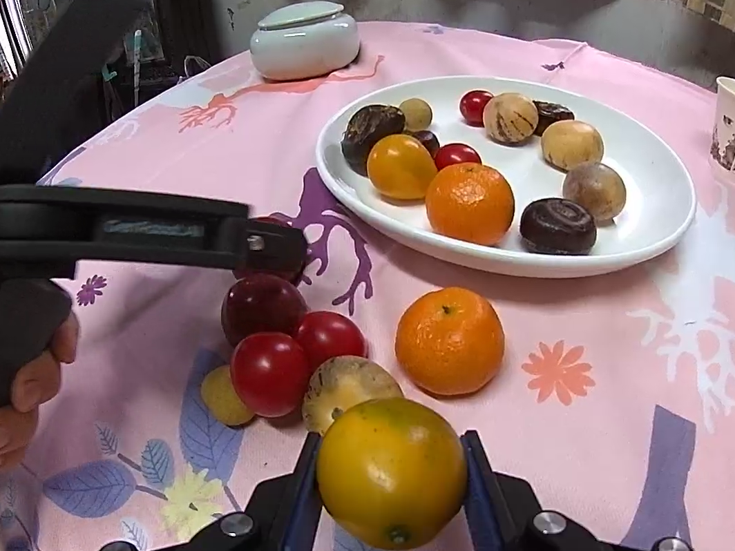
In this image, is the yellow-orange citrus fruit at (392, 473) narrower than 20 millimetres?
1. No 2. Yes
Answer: 1.
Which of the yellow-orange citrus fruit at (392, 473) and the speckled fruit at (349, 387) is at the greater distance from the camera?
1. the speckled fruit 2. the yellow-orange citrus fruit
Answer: 1.
